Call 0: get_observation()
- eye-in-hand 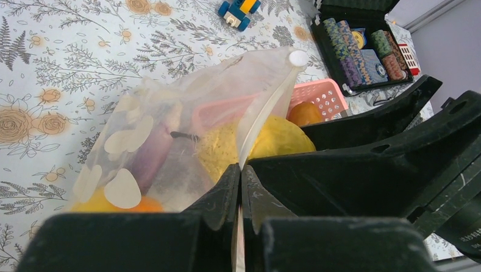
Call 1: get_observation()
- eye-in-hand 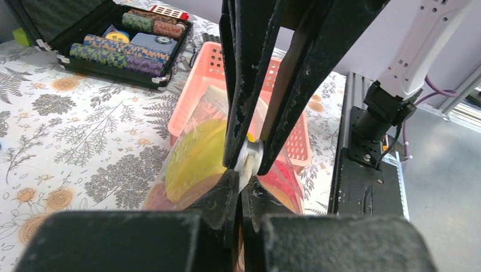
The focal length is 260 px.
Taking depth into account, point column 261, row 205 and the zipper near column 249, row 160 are 1.0 inches apart.
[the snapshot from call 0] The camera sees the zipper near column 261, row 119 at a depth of 6.3 inches.
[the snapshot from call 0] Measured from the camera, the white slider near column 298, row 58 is 7.5 inches away.
